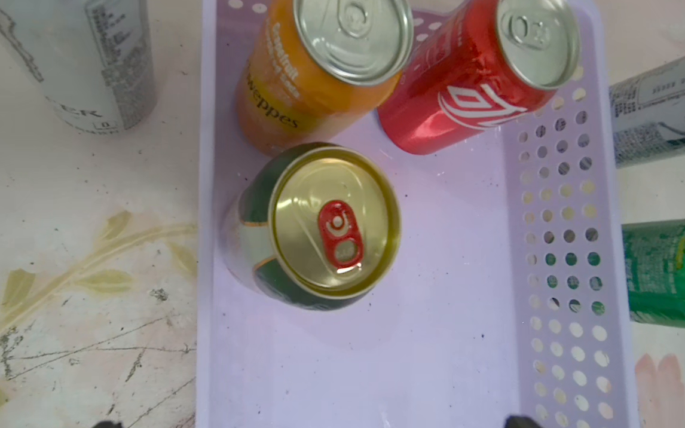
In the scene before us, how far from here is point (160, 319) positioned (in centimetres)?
22.9

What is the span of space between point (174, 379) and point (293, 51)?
0.184 meters

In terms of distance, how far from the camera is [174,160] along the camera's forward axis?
0.242m

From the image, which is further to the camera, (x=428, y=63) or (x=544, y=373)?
(x=544, y=373)

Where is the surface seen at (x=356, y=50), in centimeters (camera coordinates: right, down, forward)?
(0.5, -6.3, 16.7)

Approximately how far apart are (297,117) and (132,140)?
114 millimetres

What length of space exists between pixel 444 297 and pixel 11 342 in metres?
0.271

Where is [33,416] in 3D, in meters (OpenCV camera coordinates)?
(-0.163, 0.100, 0.200)

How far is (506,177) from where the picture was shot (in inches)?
13.37

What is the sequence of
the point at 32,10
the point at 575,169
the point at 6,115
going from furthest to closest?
1. the point at 575,169
2. the point at 6,115
3. the point at 32,10

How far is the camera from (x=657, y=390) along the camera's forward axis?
15.30 inches

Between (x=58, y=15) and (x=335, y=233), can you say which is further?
(x=335, y=233)

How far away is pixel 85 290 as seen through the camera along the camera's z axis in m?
0.215

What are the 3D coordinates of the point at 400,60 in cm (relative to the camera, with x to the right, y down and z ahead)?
(2.4, -6.2, 17.5)

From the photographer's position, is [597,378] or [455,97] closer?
[455,97]

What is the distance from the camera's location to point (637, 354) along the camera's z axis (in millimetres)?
384

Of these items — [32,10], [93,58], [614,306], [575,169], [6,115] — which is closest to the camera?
[32,10]

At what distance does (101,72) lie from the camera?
0.153 m

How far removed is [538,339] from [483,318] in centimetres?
3.9

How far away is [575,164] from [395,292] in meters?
0.147

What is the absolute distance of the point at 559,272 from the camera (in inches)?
11.64

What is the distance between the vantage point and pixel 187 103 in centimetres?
24.9

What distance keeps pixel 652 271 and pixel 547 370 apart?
93 mm
